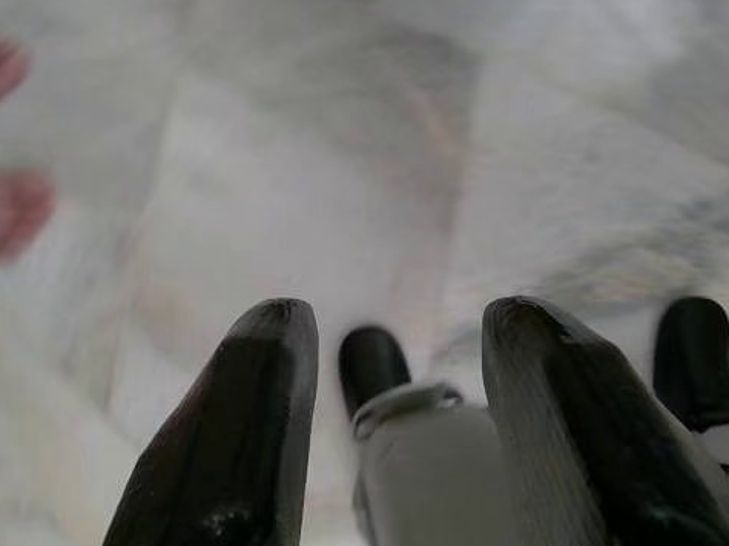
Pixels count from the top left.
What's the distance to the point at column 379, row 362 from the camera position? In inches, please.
23.8

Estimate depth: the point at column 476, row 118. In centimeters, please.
65.3

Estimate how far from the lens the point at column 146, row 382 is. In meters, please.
0.637

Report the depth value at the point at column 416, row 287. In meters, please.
0.637

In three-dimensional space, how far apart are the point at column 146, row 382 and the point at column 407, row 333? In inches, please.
10.8

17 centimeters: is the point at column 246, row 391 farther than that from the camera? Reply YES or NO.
NO

